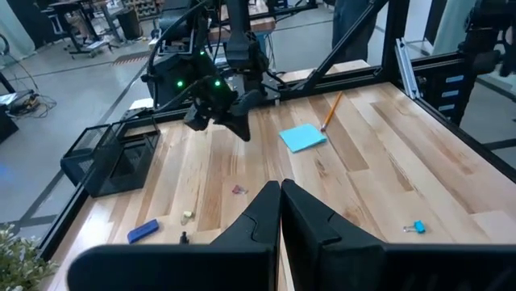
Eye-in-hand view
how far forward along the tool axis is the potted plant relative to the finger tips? 0.100 m
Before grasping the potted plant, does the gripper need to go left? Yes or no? yes
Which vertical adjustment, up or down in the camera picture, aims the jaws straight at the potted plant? down
